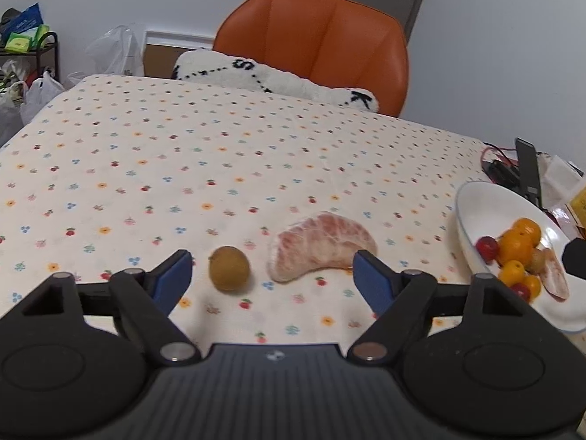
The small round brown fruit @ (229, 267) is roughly 2.5 centimetres across.
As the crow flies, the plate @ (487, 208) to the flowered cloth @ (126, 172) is 37.1 centimetres.
